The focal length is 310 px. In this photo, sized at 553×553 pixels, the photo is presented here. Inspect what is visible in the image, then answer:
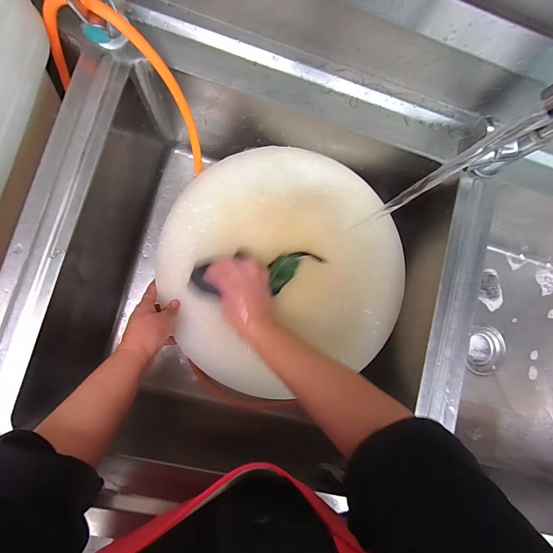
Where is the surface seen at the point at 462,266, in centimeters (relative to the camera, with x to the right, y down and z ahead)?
(27.6, -1.4, 46.3)

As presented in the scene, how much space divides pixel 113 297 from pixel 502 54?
2.238 ft

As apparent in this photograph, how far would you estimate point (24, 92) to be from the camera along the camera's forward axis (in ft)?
1.203

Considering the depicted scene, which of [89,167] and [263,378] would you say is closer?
[89,167]

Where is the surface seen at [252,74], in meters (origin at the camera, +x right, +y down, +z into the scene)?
(-0.034, -0.286, 0.442)

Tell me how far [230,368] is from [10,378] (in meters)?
0.276

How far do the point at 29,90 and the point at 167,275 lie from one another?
280 mm

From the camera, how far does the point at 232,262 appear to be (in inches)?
18.85

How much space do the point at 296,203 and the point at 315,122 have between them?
127 millimetres

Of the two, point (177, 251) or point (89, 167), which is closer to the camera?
point (89, 167)

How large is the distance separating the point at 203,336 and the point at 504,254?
2.390 feet

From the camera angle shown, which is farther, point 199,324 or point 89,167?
point 199,324

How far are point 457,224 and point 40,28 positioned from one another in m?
0.607

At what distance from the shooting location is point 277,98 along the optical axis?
0.453 metres

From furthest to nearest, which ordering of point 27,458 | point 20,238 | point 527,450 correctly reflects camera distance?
1. point 527,450
2. point 20,238
3. point 27,458

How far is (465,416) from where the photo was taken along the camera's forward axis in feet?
2.457

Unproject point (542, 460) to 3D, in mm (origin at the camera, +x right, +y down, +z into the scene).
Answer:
(609, 422, 715)

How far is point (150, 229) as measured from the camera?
635 millimetres

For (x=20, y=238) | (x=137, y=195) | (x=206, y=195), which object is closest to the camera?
(x=20, y=238)

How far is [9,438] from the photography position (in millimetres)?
276

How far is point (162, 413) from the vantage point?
56.9cm

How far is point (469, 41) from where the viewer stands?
0.374m

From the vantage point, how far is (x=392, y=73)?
0.437m
